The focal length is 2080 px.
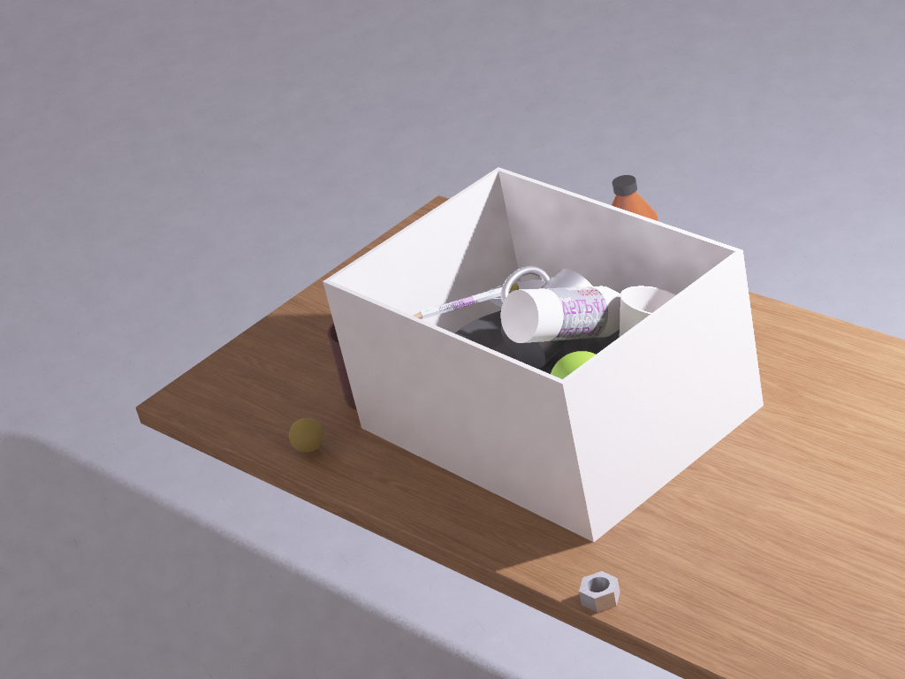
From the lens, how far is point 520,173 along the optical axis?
4384mm

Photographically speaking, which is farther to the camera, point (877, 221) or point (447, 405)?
point (877, 221)

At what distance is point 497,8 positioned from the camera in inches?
200.29

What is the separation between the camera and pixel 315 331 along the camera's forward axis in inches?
110.85

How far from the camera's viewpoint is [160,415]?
271.6cm

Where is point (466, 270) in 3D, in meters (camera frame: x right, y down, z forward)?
(0.017, -0.088, 2.645)

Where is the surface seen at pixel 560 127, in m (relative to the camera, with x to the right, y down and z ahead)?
(0.235, -0.459, 4.519)

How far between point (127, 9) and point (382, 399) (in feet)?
10.607

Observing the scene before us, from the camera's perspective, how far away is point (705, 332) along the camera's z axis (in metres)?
2.366

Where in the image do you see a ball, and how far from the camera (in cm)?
(306, 435), 255.8 cm

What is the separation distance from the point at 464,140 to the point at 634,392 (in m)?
2.308

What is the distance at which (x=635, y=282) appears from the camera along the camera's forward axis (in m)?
2.539

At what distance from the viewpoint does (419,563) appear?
338.0 centimetres

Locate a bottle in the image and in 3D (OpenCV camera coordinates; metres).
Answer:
(560, 314), at (0.122, -0.028, 2.347)

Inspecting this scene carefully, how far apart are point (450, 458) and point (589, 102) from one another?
2234mm

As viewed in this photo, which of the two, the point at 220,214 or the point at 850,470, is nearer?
the point at 850,470

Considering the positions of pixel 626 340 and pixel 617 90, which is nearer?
pixel 626 340

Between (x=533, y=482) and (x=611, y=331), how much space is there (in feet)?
0.661

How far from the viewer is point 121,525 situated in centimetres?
362.0
